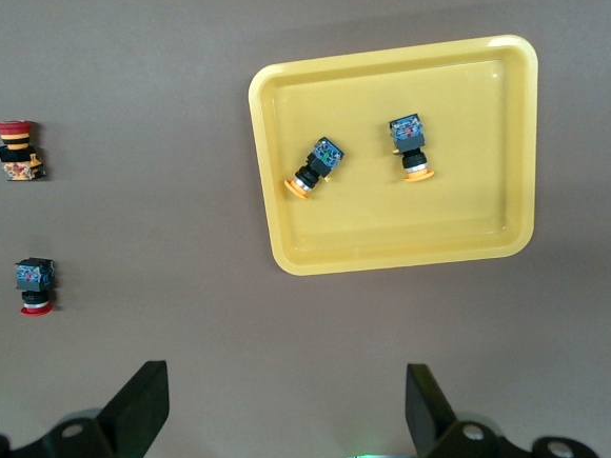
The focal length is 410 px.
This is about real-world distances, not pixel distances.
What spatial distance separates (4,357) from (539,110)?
2.776ft

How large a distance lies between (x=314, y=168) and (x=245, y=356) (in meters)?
0.305

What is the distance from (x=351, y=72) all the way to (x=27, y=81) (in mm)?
408

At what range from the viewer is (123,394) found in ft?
0.415

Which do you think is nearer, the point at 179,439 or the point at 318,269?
the point at 318,269

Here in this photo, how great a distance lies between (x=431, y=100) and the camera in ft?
1.603

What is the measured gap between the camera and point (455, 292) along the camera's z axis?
557 mm

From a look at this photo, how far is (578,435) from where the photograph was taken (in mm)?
607

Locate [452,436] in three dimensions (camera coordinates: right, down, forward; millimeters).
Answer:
(38, 53, 103)

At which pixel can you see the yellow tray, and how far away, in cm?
(390, 53), 45.2 cm

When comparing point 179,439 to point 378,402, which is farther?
point 179,439

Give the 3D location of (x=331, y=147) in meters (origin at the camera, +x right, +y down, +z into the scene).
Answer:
(0.031, -0.098, 0.489)

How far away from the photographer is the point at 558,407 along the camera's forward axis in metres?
0.596

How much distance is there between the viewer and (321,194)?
0.534 m

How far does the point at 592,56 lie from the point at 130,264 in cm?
64.8

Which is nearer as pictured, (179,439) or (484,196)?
(484,196)

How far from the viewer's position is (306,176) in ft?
1.645

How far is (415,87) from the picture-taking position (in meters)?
0.486
